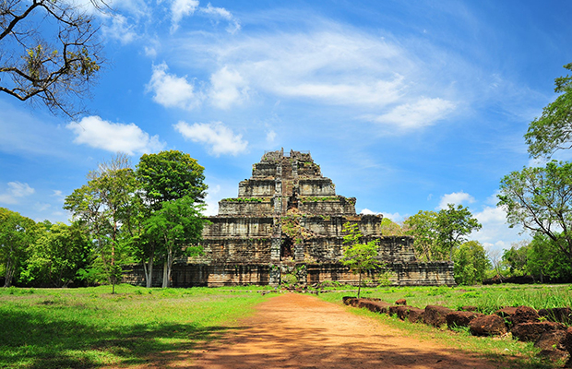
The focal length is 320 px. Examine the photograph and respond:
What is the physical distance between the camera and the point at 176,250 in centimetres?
3002

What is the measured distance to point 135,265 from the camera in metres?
32.7

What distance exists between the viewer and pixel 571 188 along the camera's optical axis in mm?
29438

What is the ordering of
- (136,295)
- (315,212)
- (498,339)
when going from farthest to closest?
(315,212) > (136,295) > (498,339)

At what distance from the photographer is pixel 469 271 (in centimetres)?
4197

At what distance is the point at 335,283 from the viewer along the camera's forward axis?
2920 centimetres

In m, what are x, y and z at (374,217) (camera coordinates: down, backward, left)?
(3.67, -35.66, -9.86)

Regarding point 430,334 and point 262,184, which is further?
point 262,184

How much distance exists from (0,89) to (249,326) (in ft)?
30.6

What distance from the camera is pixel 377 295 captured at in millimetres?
19766

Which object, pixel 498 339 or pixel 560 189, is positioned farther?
pixel 560 189

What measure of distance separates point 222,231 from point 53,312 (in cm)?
2660

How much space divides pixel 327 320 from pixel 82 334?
6738mm

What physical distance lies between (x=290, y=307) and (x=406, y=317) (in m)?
6.58

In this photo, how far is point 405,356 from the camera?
5.37 metres

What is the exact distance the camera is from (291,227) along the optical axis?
3650cm

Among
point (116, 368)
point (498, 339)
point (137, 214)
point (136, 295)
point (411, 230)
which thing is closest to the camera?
point (116, 368)

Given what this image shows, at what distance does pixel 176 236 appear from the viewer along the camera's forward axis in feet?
92.1

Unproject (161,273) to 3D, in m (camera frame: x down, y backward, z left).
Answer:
(8.88, -31.78, 12.38)

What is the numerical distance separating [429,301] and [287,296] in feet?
32.8

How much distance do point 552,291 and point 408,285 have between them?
20.1 metres

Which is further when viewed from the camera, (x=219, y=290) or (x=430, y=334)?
(x=219, y=290)

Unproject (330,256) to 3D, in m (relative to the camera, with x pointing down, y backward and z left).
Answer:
(7.57, -33.28, -4.67)
